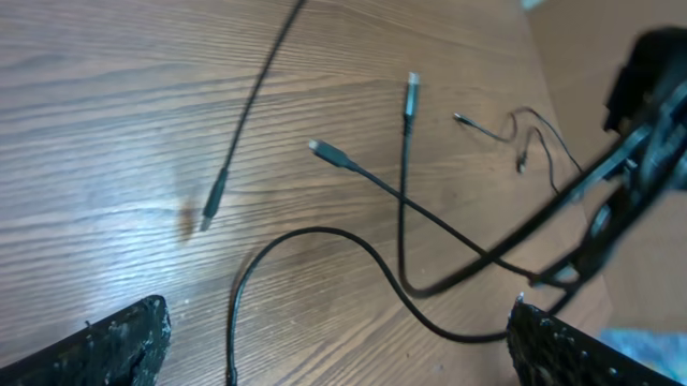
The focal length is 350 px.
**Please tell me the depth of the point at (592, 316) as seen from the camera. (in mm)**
roughly 738 millimetres

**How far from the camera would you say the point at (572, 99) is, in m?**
roughly 0.827 metres

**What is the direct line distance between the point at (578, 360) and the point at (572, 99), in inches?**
roughly 37.1 inches

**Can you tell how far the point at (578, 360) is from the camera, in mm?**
roughly 69 millimetres

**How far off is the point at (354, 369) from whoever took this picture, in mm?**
roughly 357 millimetres

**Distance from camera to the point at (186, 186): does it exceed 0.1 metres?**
yes

